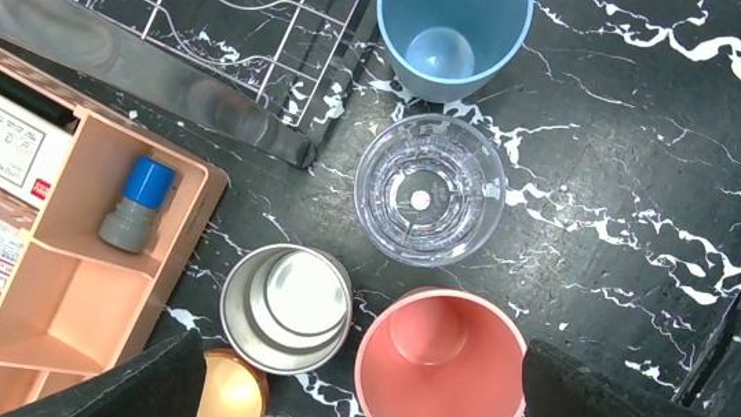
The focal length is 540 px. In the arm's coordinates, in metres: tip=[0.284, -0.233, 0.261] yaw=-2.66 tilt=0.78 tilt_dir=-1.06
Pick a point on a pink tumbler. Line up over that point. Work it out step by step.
Pink tumbler: pixel (438, 366)
Where the gripper would land: (375, 276)
Offset right in the picture ≈ 0.046 m
Offset up in the picture ≈ -0.065 m
Picture right, in the arm's axes = (cos(yaw), sin(yaw)) = (cos(-2.66), sin(-2.66)) = (-0.886, -0.463)
Picture up, in the arm's axes = (-sin(yaw), cos(yaw)) = (0.463, -0.886)
Move = offset right × picture right + offset up × picture up = 0.046 × (-0.886, -0.463) + (-0.065) × (0.463, -0.886) = (-0.071, 0.036) m
New position = tip + move = (0.284, -0.233) + (-0.071, 0.036) = (0.213, -0.197) m
Distance to move = √((-0.071)² + 0.036²) = 0.080 m
Already lined up (within 0.02 m)? 0.080 ≥ 0.02, so no
